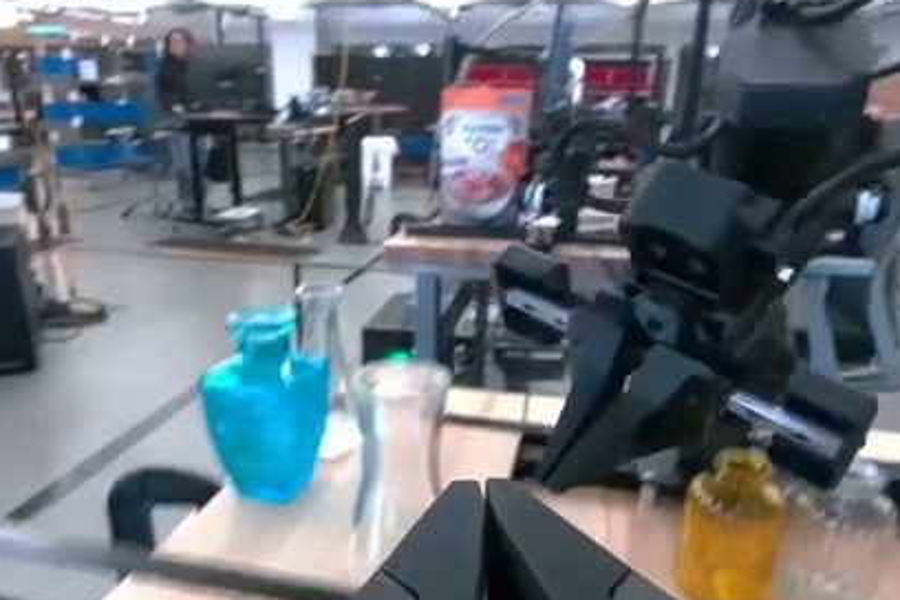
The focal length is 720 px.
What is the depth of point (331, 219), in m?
5.501
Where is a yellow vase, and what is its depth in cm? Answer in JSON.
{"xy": [735, 504], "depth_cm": 44.6}
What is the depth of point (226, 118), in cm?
543.7
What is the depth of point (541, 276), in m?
0.351
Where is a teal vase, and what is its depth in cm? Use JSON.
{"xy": [265, 391], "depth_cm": 45.6}
